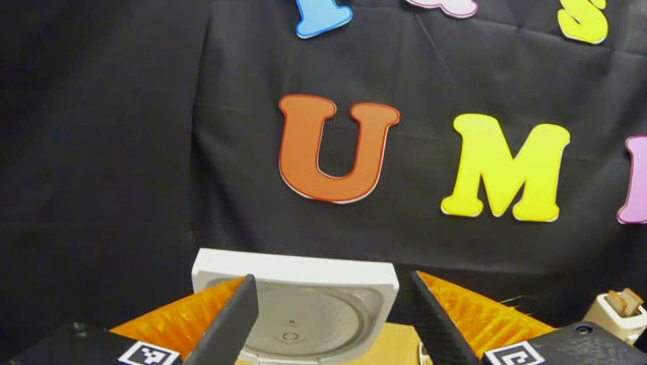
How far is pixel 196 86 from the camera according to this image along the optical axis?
0.84 m

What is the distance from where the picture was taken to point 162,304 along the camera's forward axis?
793mm

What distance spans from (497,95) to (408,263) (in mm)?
532

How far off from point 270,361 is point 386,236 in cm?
48.2

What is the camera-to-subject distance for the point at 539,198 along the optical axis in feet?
2.25

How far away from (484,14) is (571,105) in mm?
354

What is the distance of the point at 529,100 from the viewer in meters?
0.66

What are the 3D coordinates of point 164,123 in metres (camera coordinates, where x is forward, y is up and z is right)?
(0.749, 0.157, -0.413)

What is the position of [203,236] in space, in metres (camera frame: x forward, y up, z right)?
(0.910, -0.190, -0.355)

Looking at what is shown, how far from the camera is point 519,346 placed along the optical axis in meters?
0.07

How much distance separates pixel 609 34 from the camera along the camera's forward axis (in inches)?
20.87

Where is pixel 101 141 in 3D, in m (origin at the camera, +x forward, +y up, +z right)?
(0.601, 0.081, -0.503)

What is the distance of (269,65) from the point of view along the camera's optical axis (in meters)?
0.83

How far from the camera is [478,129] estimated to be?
2.328 ft

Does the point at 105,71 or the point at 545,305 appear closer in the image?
the point at 105,71

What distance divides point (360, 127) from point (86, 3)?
2.462 feet

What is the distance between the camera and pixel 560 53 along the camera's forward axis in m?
0.61

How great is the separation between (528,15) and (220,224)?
108.3cm

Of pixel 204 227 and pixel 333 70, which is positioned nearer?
pixel 333 70

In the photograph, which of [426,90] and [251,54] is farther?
[251,54]

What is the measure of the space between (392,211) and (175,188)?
574 millimetres
